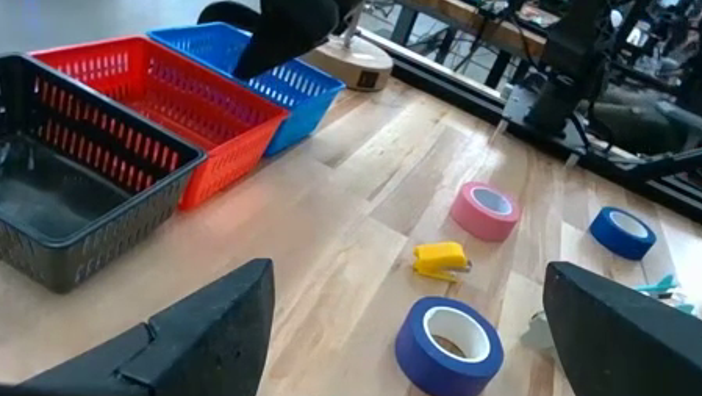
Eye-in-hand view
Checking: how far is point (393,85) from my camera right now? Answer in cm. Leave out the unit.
73.6
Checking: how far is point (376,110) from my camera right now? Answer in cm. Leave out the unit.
63.8
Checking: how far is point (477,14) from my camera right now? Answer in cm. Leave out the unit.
175.8
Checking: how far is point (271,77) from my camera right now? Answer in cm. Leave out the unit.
53.0
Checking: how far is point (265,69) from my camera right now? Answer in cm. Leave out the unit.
41.7
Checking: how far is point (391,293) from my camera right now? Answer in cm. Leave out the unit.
35.6
